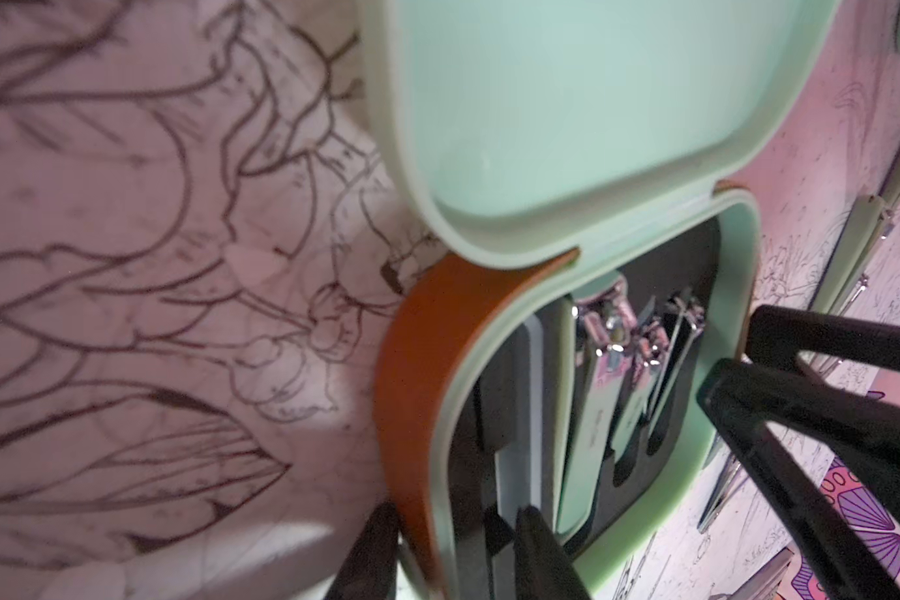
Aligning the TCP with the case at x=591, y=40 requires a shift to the right.
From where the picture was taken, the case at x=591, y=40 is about 0.056 m away.
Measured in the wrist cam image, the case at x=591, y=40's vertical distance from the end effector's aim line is 0.089 m up.
